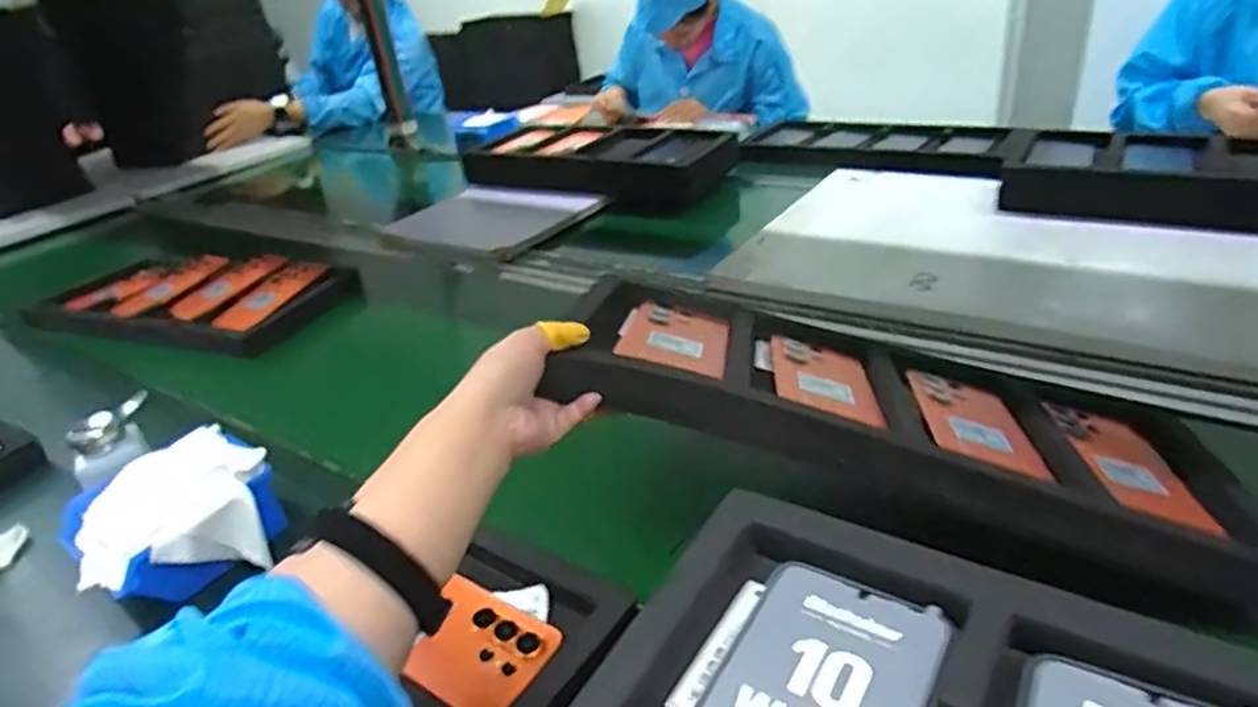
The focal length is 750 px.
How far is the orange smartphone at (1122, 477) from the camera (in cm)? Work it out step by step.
Edge pixels: (1042, 403), (1225, 535)
Actual span parallel to the image plane ~ 16.5 cm
Apparent span = sqrt((1225 - 1042)**2 + (535 - 403)**2) = 226 px
Depth = focal length * actual span / apparent span = 750 * 16.5 / 226 = 54.8 cm
